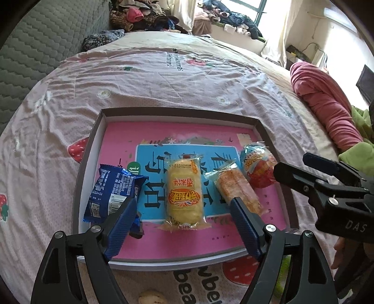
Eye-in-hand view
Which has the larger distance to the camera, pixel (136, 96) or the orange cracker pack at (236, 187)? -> pixel (136, 96)
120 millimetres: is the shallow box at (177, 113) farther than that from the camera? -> yes
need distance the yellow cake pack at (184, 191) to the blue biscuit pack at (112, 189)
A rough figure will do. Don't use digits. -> eighty-five millimetres
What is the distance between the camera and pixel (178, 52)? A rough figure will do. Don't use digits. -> four hundred eighty-seven millimetres
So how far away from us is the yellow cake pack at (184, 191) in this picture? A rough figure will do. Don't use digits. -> one hundred sixty-three millimetres
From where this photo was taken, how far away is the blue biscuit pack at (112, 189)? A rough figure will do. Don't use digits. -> one hundred fifty millimetres
